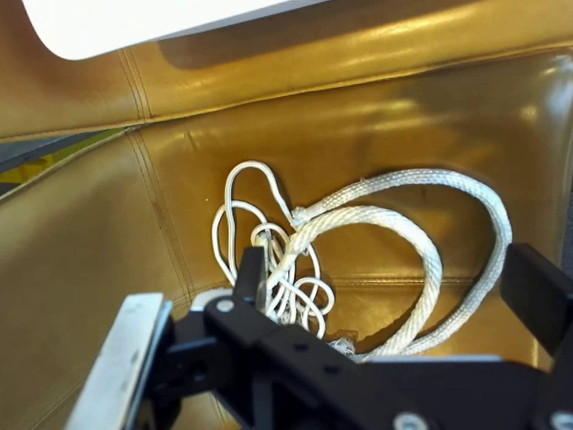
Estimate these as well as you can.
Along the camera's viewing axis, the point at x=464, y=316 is 442 mm out.
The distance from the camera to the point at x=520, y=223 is 398 mm.
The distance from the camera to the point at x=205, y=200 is 477 mm.
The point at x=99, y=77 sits 383 mm from the camera.
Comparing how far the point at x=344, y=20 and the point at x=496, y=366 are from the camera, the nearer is the point at x=496, y=366.
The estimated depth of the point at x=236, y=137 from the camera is 435 mm.
